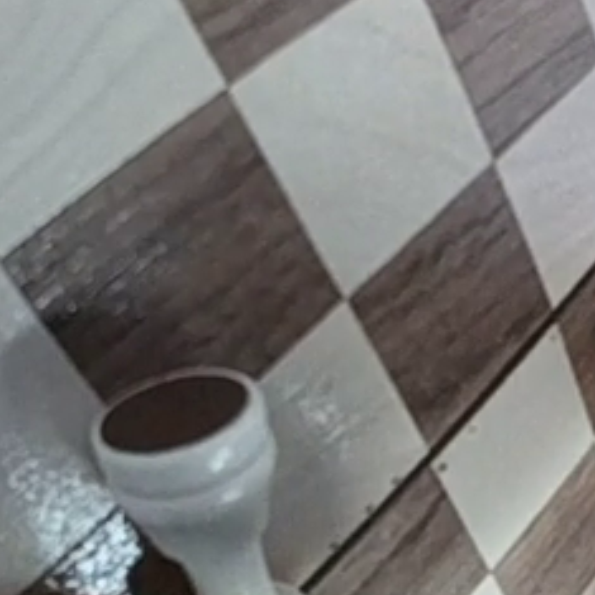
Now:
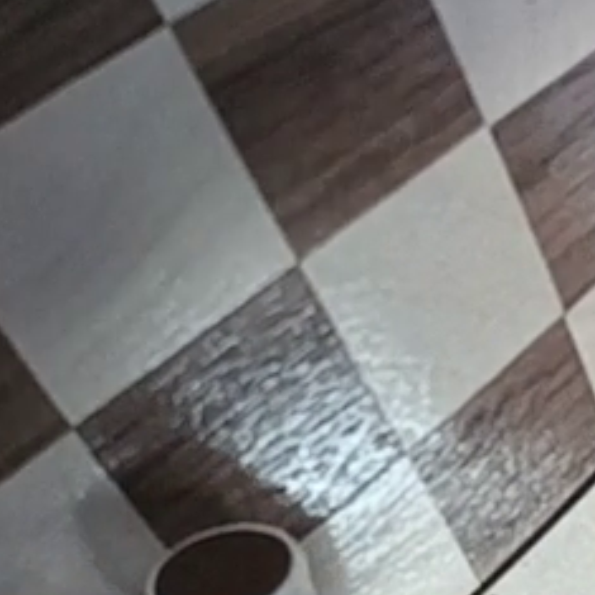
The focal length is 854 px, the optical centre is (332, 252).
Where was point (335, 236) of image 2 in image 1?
[263, 63]
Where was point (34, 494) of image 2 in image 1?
out of view
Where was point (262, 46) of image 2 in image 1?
out of view
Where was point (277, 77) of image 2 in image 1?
out of view
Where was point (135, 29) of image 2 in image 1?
out of view
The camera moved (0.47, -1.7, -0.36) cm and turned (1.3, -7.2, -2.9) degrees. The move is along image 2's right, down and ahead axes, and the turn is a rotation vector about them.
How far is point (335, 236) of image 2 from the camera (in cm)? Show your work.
In image 1: (263, 63)
Lens distortion: small
With the camera's turn undone = (263, 63) rotated by (-1.3, 7.2, 2.9) degrees = (380, 83)
Disparity in y = 83 − 236 = -153 px
Pixels from centre = 83 − 252 = -169 px
Depth = (focal length × move down − pixels from centre × move ahead) ÷ disparity = (854 × (-1.7) − (-169) × (-0.36)) ÷ (-153) = (-1451.8 − 60.84) ÷ (-153) = -1512.64 ÷ (-153) = 9.9 cm
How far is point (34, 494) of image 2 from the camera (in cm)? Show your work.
In image 1: out of view, so can't triangulate
Depth ≈ 8.3 cm
